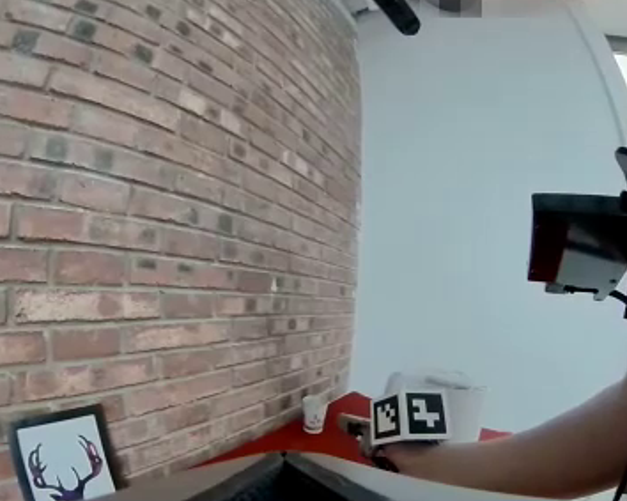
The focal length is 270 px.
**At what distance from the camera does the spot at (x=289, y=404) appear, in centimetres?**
I'd say 71 cm.

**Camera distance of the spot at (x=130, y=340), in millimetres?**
Close to 362 mm.

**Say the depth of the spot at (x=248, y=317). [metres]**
Depth: 0.60 m.

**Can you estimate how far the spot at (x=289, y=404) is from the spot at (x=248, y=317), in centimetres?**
Just about 33 cm.

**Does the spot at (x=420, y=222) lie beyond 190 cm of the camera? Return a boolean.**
False

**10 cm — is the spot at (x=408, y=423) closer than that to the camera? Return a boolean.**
False

